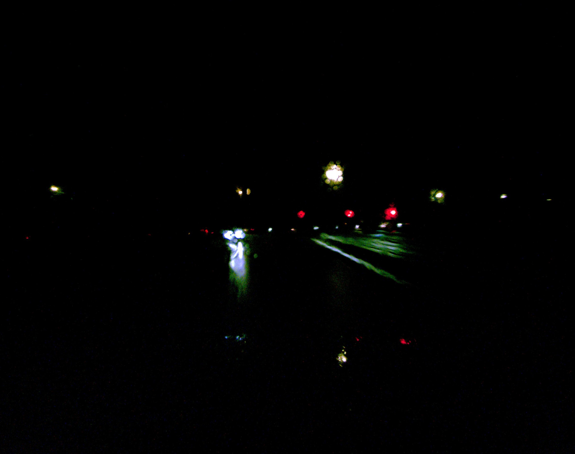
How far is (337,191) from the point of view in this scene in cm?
1698

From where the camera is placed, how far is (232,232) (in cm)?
2482

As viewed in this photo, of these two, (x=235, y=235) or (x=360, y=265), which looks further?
(x=235, y=235)

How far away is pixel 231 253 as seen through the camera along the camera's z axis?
1312 cm

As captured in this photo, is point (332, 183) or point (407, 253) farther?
point (332, 183)

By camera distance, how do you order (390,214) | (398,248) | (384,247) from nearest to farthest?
(398,248) < (384,247) < (390,214)

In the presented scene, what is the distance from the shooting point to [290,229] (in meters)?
71.6

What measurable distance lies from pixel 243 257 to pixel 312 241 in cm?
872

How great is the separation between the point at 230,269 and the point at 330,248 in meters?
6.54

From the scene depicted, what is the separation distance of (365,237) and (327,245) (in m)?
5.95

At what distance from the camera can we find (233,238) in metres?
24.5

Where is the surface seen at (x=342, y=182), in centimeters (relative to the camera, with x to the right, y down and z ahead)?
(444, -380, 1662)

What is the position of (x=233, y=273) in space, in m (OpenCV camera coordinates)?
(-2.07, 1.66, 7.53)

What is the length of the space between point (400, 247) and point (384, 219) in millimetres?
36474

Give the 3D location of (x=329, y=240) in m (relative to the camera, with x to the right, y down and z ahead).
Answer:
(2.99, 0.80, 14.67)

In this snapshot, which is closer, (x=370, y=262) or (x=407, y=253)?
(x=407, y=253)

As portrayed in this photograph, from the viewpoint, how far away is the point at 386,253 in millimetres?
6227

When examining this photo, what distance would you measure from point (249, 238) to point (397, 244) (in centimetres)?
2370

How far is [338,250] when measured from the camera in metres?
11.0

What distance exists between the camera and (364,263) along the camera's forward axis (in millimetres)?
7391

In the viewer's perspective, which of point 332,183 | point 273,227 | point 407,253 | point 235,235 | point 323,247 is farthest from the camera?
point 273,227

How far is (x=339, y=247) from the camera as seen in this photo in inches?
466

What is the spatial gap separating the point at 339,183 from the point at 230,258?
10647 millimetres
